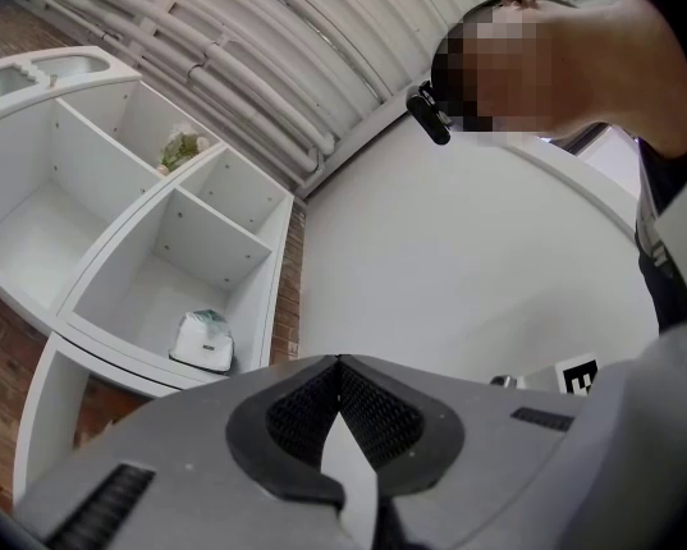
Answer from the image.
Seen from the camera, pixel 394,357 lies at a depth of 20.3 inches.
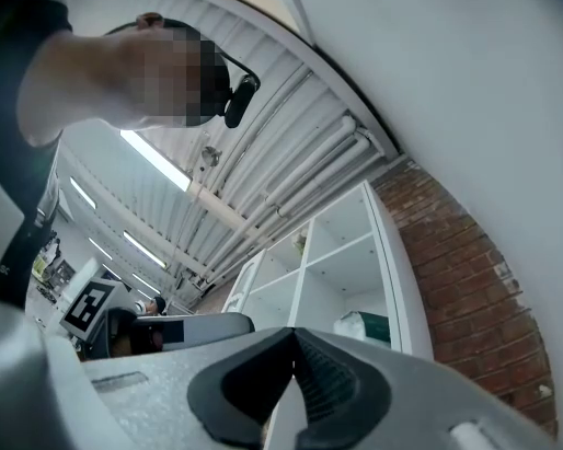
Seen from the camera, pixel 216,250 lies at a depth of 123.5 inches.
